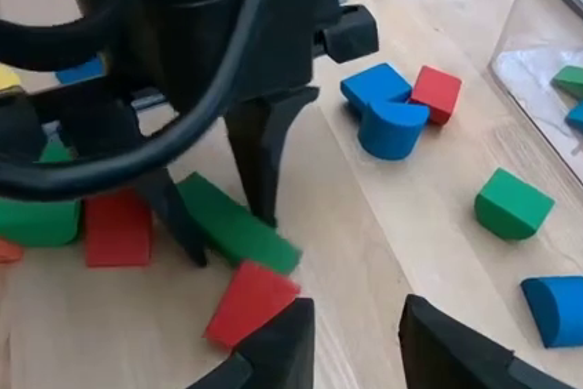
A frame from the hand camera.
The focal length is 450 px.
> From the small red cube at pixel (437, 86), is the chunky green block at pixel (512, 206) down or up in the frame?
Down.
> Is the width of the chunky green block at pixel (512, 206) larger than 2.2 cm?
Yes.
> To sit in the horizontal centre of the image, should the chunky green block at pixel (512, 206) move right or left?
Left.
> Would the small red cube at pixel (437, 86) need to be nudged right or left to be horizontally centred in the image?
Left.
